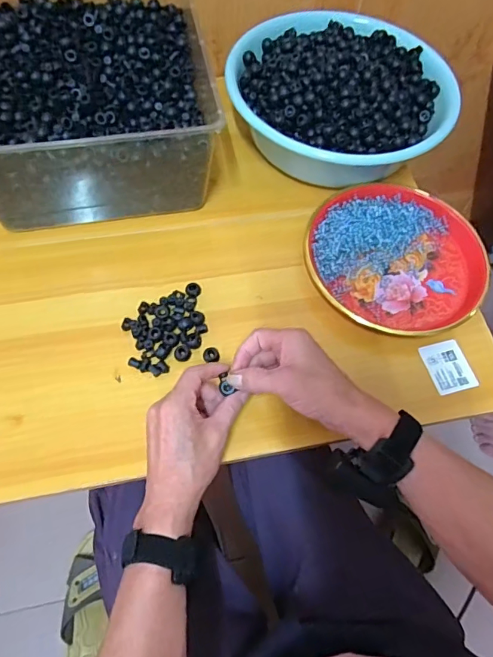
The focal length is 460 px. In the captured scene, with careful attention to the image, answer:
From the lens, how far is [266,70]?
605mm

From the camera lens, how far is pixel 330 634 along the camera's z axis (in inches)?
17.92

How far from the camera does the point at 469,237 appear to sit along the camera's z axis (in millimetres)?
573

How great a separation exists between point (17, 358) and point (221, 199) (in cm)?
31.6

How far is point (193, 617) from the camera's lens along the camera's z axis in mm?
466

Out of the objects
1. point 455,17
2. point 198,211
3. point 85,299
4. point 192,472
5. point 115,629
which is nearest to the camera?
point 115,629

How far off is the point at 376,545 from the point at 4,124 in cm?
64.4

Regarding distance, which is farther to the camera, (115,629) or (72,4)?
(72,4)

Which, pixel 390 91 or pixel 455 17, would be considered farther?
pixel 455 17

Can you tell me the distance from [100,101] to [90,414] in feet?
1.264

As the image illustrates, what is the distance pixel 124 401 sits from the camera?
488 millimetres

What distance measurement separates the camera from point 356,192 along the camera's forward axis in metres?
0.602

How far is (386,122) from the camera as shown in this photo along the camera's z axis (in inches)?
22.66

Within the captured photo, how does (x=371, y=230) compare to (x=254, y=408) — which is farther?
(x=371, y=230)

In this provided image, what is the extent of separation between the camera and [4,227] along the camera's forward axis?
56.2 cm

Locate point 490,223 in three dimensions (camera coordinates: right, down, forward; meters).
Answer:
(0.656, -0.283, 1.246)

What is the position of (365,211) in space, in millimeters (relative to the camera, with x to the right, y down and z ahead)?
(148, -146, 577)

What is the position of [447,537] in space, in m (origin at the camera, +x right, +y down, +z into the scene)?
(0.166, 0.172, 0.384)

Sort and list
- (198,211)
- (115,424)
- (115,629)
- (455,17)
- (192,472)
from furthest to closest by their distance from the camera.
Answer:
(455,17)
(198,211)
(115,424)
(192,472)
(115,629)

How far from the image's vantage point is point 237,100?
0.564 metres

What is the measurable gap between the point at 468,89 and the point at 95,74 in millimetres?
662

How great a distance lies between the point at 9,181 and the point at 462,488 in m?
0.530

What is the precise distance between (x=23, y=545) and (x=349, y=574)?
0.594 metres
